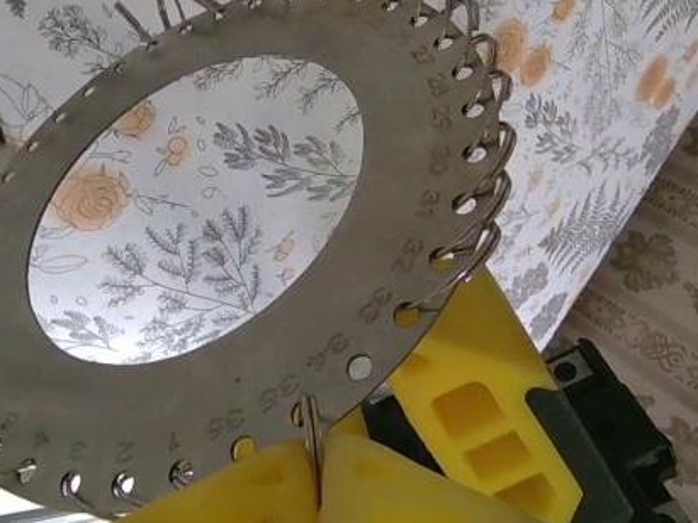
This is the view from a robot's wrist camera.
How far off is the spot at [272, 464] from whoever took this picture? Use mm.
83 mm.
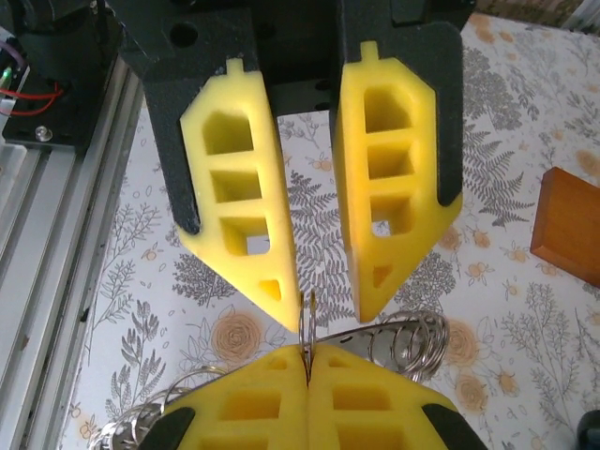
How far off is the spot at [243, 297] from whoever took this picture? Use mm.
310 mm.
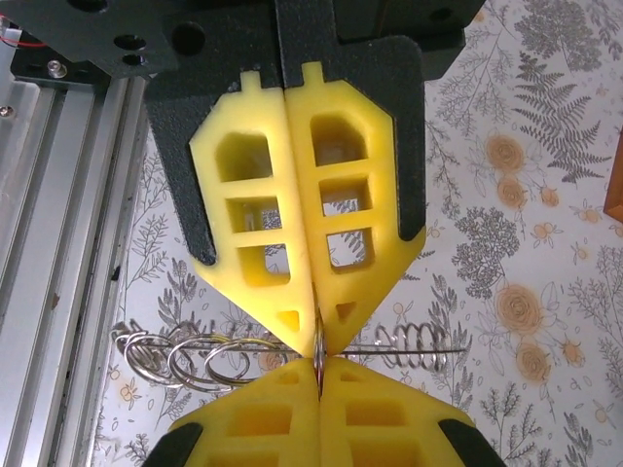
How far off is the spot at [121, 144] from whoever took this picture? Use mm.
306 mm.
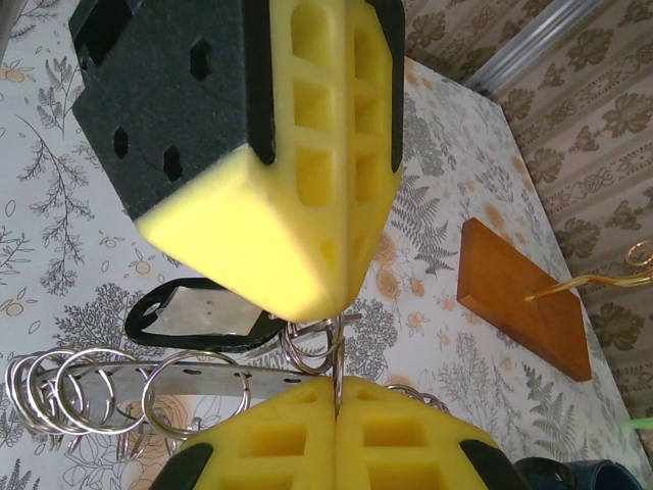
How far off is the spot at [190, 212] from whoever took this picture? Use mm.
66 mm.
